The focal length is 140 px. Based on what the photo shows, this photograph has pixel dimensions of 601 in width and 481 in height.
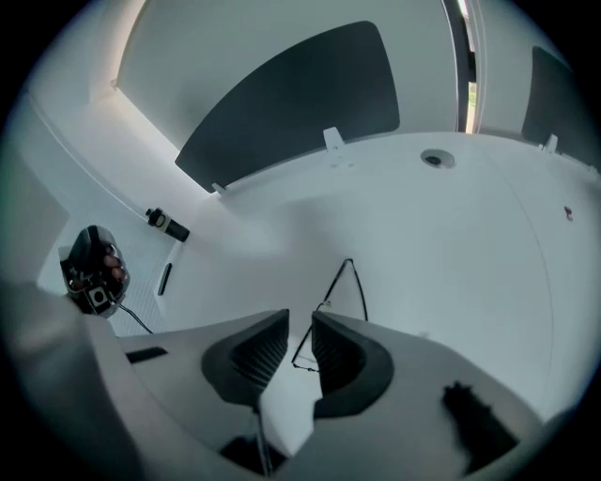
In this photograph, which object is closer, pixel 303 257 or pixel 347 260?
pixel 347 260

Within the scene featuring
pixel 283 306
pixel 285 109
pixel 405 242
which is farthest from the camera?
pixel 285 109

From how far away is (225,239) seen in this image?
0.351 meters

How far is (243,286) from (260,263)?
5.2cm

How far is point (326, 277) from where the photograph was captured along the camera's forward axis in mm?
180

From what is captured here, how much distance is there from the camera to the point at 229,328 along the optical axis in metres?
0.066

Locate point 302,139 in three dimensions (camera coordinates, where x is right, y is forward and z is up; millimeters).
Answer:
(4, 325, 261)

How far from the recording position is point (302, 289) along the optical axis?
0.611 feet

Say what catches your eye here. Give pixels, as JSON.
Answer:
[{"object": "glasses", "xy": [335, 281]}]

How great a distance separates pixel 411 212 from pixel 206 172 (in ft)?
2.263

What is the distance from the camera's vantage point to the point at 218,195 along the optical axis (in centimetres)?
59.1

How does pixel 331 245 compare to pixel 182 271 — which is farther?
pixel 182 271

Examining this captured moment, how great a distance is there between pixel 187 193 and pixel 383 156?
962 mm

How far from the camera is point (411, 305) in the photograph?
0.392 ft

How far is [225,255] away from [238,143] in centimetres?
33.6

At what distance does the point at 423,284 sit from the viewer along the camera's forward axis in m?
0.124

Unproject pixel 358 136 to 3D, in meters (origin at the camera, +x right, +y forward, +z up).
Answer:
(0.136, 0.281, 0.246)

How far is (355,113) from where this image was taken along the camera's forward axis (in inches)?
9.27
